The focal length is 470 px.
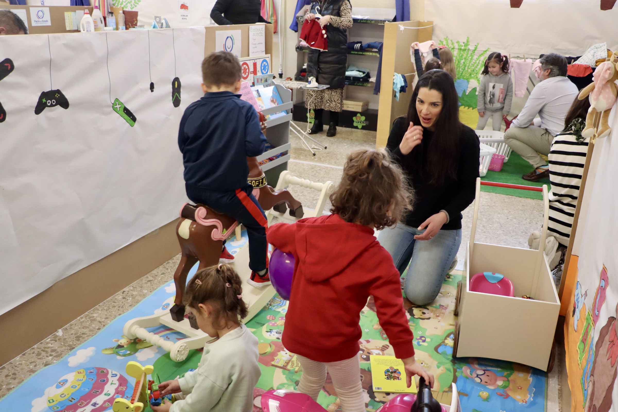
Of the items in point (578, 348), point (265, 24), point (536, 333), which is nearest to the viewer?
point (578, 348)

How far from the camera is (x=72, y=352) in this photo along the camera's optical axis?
6.95ft

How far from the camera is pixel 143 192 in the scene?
2678 mm

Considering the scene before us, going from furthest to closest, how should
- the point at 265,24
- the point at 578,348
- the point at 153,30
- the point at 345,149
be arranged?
1. the point at 345,149
2. the point at 265,24
3. the point at 153,30
4. the point at 578,348

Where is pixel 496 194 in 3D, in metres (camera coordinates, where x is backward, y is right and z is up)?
(-4.32, 1.71, 0.11)

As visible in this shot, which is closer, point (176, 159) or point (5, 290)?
point (5, 290)

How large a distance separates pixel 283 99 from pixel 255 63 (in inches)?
13.9

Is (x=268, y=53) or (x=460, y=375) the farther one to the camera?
(x=268, y=53)

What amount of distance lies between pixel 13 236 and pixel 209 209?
820 millimetres

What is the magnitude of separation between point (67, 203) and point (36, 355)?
69 centimetres

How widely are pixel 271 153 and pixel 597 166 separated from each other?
216 centimetres

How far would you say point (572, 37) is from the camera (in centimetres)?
528

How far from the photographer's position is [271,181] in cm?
394

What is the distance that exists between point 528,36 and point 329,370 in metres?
5.24

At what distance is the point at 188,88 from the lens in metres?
2.91

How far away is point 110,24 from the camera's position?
303cm

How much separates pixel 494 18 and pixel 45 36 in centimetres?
505

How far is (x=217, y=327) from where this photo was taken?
1414 millimetres

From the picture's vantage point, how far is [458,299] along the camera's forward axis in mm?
2521

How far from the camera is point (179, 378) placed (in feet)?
5.47

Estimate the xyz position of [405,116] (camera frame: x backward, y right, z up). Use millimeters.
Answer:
(-2459, 502, 464)

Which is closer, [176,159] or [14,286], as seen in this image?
[14,286]

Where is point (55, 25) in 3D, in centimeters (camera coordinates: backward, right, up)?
(-283, -151, 108)
